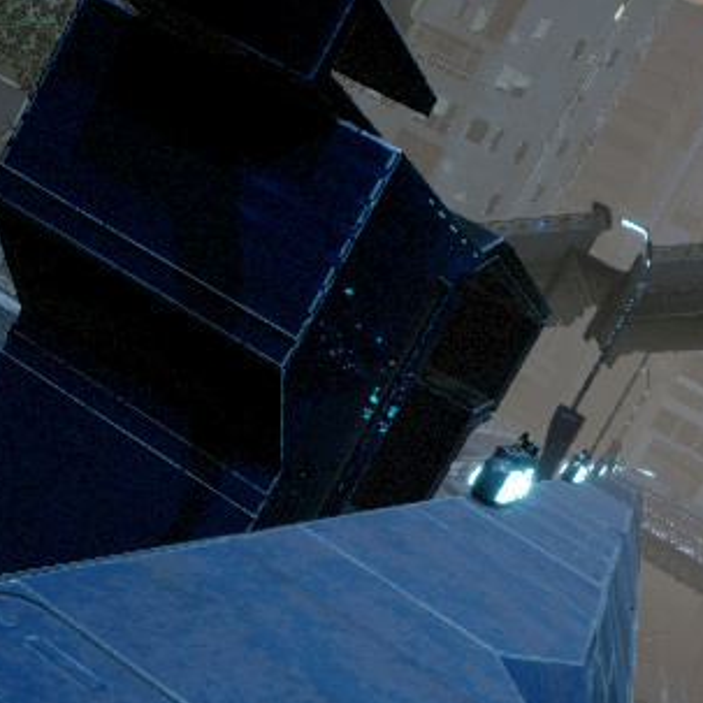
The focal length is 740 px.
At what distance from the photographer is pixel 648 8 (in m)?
43.6

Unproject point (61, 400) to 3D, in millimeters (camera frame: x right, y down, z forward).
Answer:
(-1457, 293, 4269)

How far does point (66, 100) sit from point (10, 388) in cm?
153

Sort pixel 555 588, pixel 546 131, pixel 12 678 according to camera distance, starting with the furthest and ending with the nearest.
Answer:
pixel 546 131 > pixel 555 588 > pixel 12 678

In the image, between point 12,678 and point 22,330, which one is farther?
point 22,330

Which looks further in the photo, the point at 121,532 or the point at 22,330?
the point at 22,330

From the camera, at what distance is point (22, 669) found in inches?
54.5

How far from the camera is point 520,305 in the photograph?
24.4ft

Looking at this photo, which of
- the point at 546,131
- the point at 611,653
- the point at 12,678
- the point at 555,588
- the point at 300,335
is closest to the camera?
the point at 12,678

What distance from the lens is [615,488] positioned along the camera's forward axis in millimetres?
15619

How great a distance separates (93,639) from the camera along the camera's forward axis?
1.56 m

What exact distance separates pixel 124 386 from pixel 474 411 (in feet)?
14.4

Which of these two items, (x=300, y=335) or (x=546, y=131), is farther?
(x=546, y=131)

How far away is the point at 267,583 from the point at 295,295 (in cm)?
142

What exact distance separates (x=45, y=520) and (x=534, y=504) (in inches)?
159

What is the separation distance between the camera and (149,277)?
3575mm

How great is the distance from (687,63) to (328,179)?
71882 mm

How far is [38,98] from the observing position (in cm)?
393

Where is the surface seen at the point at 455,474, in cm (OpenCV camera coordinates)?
(287, 337, 1966)

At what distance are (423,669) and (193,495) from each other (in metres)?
2.06

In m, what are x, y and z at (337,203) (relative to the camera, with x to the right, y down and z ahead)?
(-0.03, -0.60, 3.28)

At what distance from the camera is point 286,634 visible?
1.93 metres

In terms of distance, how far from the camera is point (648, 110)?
6423cm
